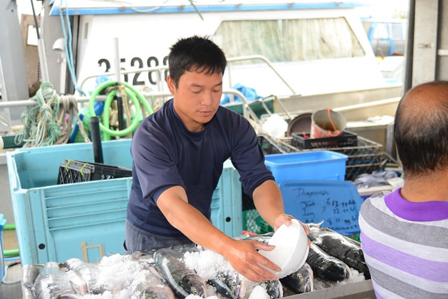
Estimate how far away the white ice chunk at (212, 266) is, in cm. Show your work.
Edge pixels: (184, 254), (236, 274)
Real span: about 19.5 cm
Span in pixels = sqrt((236 - 184)^2 + (274 - 254)^2) = 56 px
Focal length: about 540 px
Distance = focal length * real span / span in pixels = 540 * 19.5 / 56 = 188.0 cm
